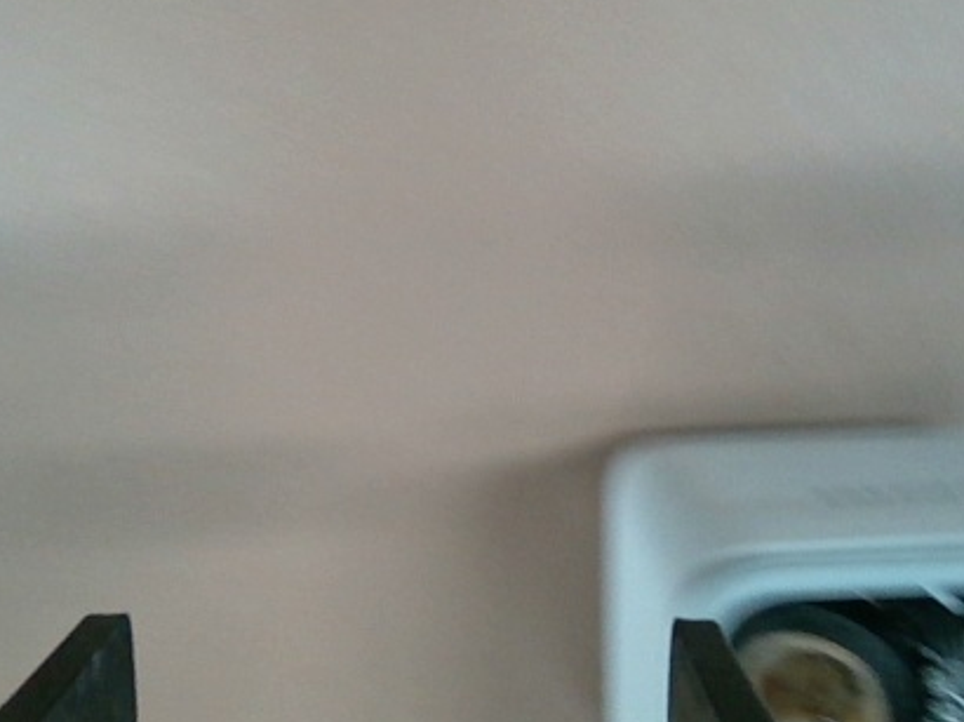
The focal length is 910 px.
> Which way should I jog the tool to line it up with the tape roll at (x=805, y=678), left or right?
right
> which direction should the robot hand go, and how much, to face the bin at (x=875, y=511) straight on
Use centimetres.
12.2 centimetres to the right, 0.7 centimetres up
> Along the approach axis only, how far from the fingertips to the tape roll at (x=805, y=678) in centimetres?
around 5.8 centimetres
